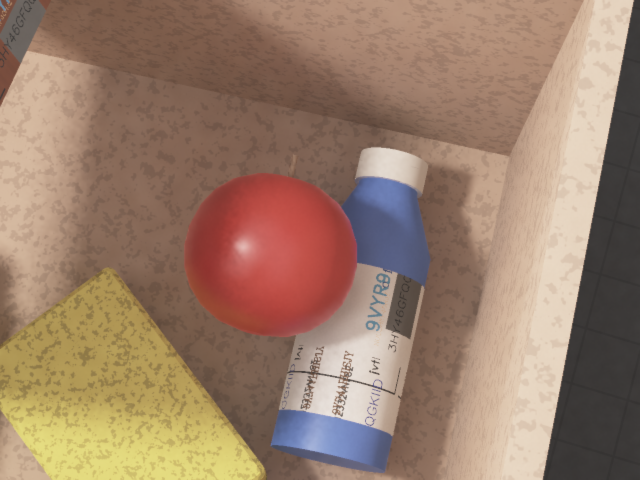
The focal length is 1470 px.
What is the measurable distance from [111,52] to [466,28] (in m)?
0.188

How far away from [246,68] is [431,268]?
12.1 cm

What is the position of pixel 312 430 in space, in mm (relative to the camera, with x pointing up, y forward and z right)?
(-77, 593, -3)

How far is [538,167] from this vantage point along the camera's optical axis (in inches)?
20.41

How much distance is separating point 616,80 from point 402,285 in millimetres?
184

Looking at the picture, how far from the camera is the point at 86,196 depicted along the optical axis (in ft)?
2.177

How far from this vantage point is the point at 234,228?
21.96 inches

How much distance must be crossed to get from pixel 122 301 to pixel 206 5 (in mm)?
130

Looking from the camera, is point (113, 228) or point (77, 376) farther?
point (113, 228)

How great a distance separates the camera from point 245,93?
0.667 meters

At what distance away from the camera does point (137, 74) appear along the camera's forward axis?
676mm

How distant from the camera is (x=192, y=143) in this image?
66.9cm

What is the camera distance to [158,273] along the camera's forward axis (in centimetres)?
65.6

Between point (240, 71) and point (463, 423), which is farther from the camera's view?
point (240, 71)

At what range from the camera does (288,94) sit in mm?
655

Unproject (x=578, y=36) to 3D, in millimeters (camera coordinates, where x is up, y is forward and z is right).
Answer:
(67, 481, 85)

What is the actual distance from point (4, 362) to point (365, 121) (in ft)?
0.633

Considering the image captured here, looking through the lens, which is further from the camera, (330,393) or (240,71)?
(240,71)

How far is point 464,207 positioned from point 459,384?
0.080 m

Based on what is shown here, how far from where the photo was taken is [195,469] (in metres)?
0.598

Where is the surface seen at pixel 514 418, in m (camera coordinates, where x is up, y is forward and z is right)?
(-0.052, 0.426, 0.056)
